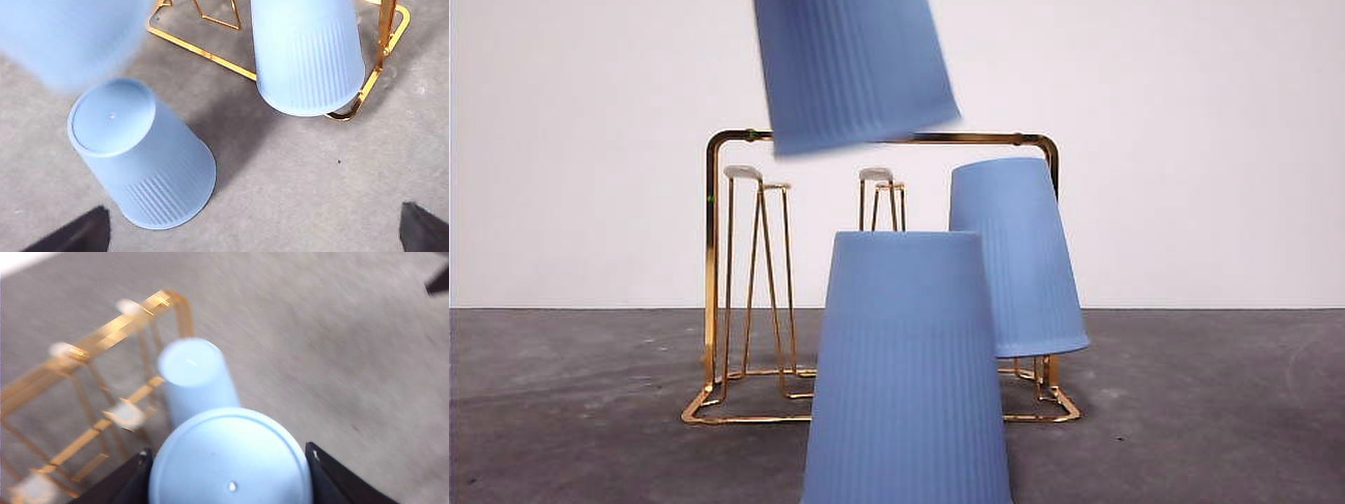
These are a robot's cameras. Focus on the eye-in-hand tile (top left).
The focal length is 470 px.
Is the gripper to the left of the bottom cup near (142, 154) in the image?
no

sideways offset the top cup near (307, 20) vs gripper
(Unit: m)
About 0.031 m to the right.

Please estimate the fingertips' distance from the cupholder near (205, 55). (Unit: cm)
Around 32.3 cm to the cupholder near (205, 55).

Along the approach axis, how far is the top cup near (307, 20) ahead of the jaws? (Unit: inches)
That'd be 6.8 in.

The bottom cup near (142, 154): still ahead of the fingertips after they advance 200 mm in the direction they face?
no

